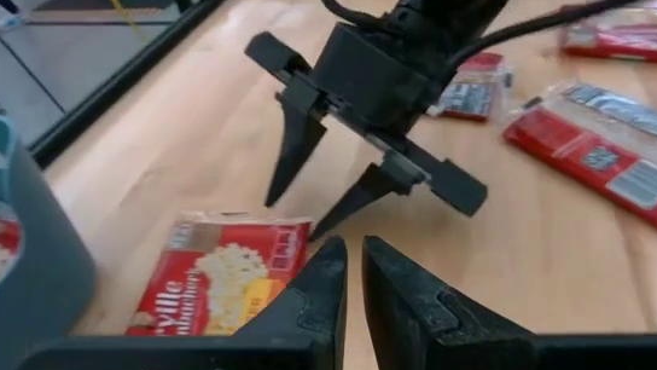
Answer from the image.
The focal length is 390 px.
**Depth reading at the surface at (518,252)?**
25.4 cm.

**Depth reading at the surface at (390,223)?**
28.3 cm.

**Depth reading at the surface at (30,345)?**
21.7 cm.

